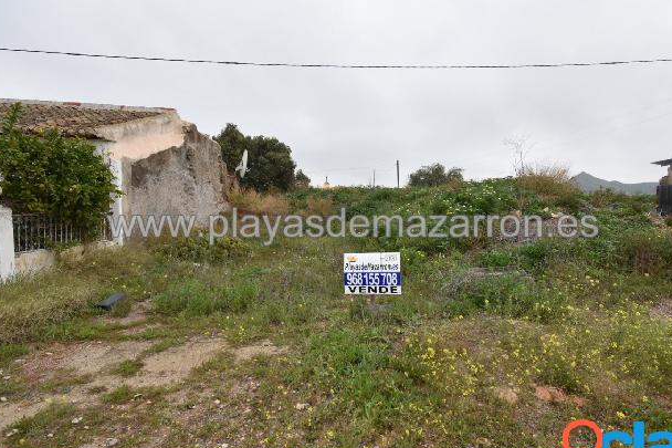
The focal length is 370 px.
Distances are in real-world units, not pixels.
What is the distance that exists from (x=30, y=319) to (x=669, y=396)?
6307 mm

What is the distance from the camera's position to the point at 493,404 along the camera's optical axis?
2675 mm

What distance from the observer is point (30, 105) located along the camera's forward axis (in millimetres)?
10305

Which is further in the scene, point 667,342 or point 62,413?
point 667,342

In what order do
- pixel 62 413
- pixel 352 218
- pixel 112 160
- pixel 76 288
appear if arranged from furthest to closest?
pixel 352 218, pixel 112 160, pixel 76 288, pixel 62 413

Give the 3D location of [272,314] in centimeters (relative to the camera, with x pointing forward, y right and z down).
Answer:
(472, -80, 116)

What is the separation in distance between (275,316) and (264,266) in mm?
2930

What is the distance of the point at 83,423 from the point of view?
8.99ft

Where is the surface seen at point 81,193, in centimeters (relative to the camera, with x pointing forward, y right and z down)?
(658, -443, -54)

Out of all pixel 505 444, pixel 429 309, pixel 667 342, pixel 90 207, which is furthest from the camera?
pixel 90 207

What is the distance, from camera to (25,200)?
6017 mm

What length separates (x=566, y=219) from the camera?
794cm

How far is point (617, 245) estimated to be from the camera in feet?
20.8

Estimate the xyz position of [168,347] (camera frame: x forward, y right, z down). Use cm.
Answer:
(401, -179, 133)

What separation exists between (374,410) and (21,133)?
275 inches

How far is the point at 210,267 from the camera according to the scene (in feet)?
24.4

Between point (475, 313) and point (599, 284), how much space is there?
95.2 inches

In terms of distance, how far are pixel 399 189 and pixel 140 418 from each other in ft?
45.0

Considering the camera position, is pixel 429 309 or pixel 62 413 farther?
pixel 429 309

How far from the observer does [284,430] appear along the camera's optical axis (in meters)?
2.52

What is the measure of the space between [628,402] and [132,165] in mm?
10189

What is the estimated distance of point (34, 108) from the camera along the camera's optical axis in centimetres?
985

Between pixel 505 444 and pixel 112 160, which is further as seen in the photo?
pixel 112 160
